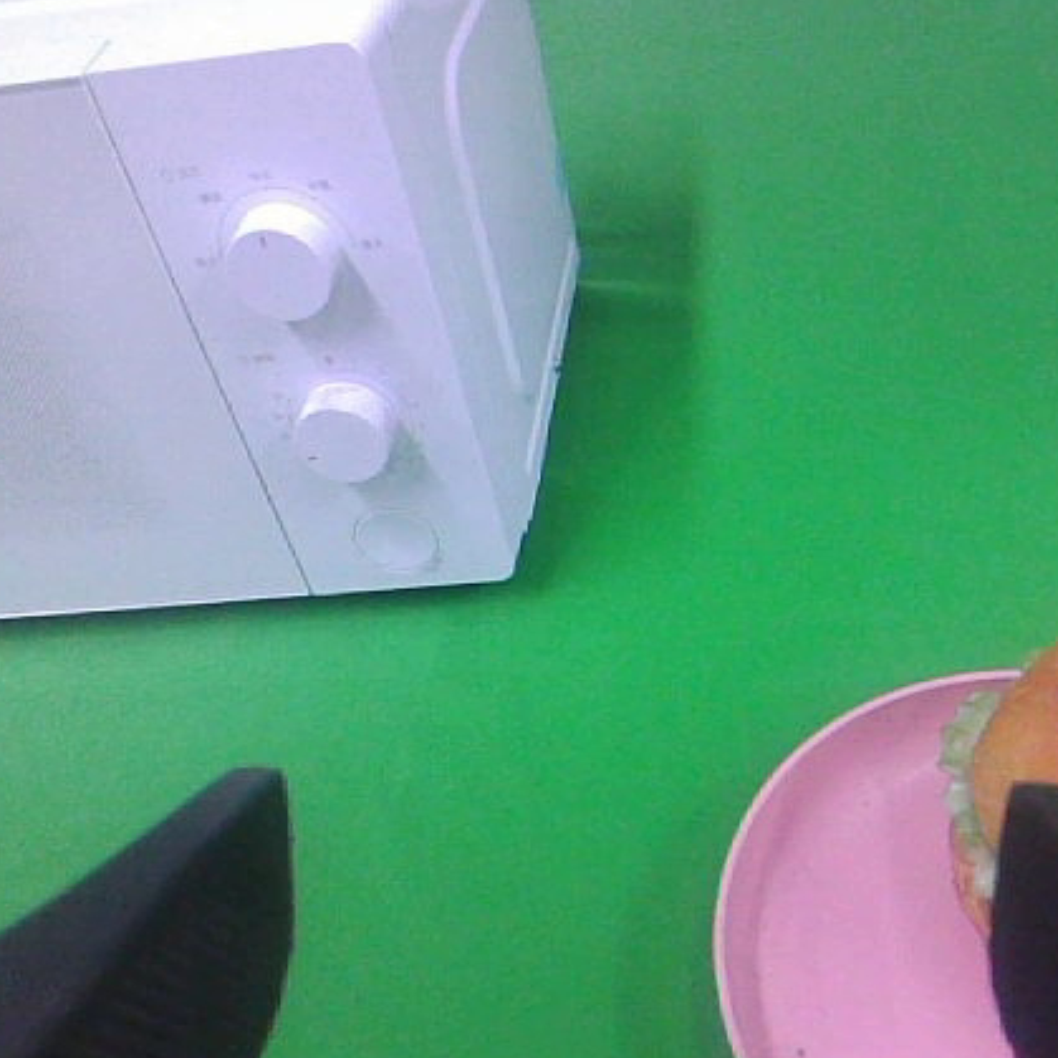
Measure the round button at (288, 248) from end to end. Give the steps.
Real size ≈ 4.0 cm
Edges: (257, 311), (308, 209)
Size in pixels = √((308 − 257)² + (311 − 209)²) = 114 px
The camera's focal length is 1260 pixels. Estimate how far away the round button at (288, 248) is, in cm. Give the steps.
Depth = focal length × real size ÷ size in pixels = 1260 × 4.0 ÷ 114 = 44.2 cm
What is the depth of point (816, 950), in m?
0.415
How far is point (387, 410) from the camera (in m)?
0.480
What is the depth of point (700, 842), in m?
0.453
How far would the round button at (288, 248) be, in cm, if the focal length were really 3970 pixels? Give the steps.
Depth = focal length × real size ÷ size in pixels = 3970 × 4.0 ÷ 114 = 139.3 cm
